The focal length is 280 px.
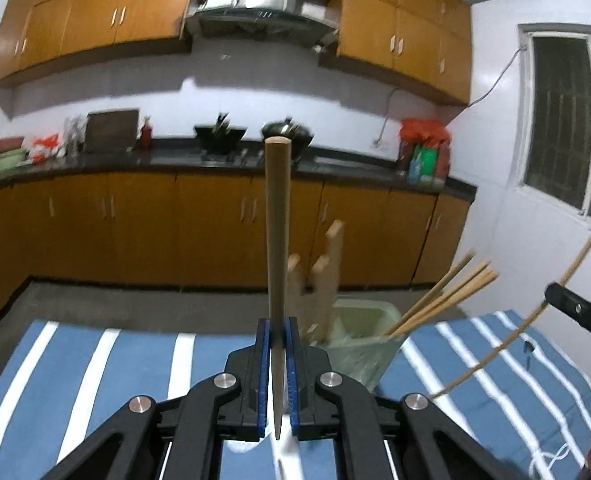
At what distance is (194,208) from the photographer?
1.322 metres

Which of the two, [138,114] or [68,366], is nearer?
[68,366]

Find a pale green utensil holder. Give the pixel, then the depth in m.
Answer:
(361, 347), 0.261 m

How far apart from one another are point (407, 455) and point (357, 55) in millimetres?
1793

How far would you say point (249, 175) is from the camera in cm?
132.5

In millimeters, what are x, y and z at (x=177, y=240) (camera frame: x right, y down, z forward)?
(-624, -2, 1368)

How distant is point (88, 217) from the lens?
1178 millimetres

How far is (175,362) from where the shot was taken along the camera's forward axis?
13.58 inches

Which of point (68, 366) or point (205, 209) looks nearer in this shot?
point (68, 366)

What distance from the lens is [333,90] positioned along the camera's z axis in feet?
5.775

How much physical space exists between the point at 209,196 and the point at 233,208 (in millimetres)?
139

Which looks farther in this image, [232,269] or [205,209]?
[232,269]

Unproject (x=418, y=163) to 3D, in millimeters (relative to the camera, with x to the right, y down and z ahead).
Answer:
(909, -572, 1829)

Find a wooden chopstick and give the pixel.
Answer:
(277, 244)

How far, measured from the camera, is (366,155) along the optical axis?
78.55 inches

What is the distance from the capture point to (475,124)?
1.609 meters

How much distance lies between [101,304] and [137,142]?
42.38 inches

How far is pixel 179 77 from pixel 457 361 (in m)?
2.012

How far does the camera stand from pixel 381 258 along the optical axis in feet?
5.631
